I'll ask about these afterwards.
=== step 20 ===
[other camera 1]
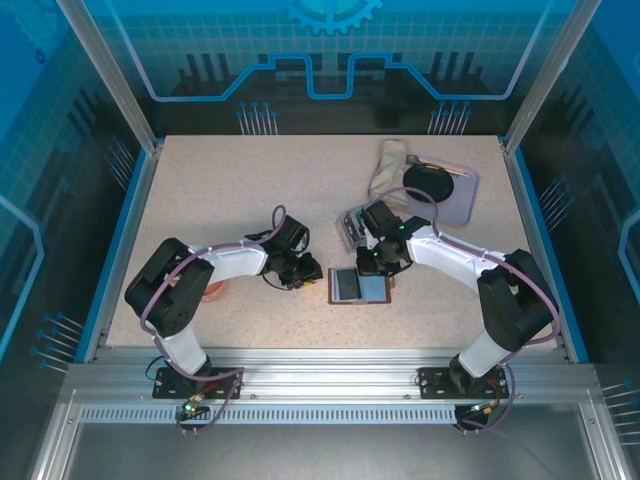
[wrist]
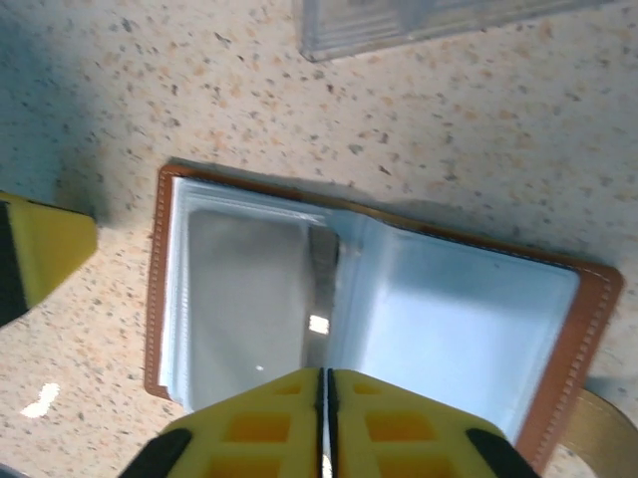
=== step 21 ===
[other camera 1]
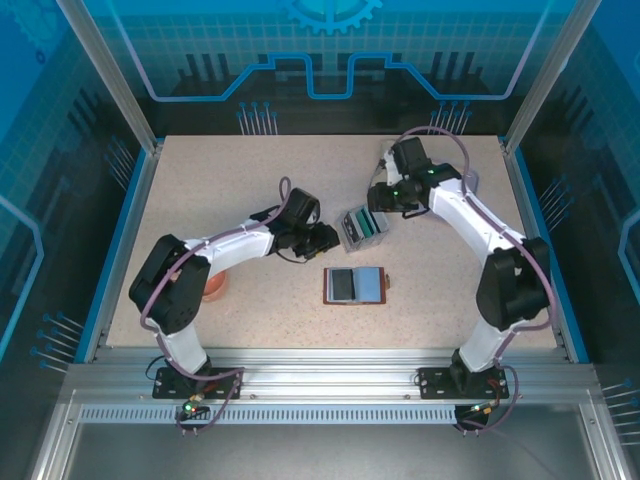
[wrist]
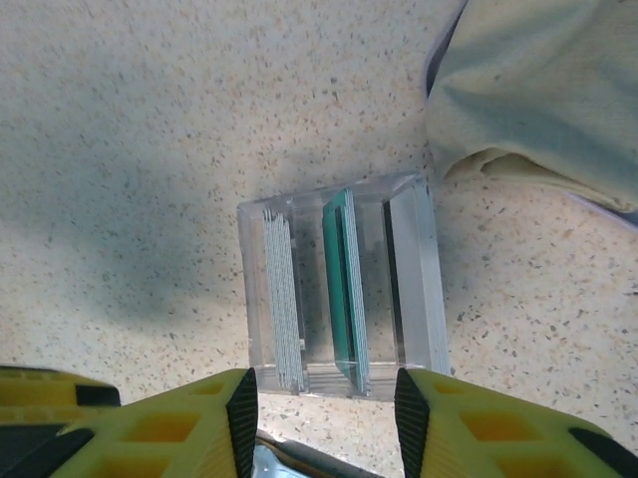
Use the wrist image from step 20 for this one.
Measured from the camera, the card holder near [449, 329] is 125 millimetres away.
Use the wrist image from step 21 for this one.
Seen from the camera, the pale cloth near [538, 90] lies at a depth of 195 millimetres.
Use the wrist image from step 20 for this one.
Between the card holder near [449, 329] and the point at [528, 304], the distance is 25 millimetres.
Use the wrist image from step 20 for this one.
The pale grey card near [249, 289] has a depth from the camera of 139 millimetres.
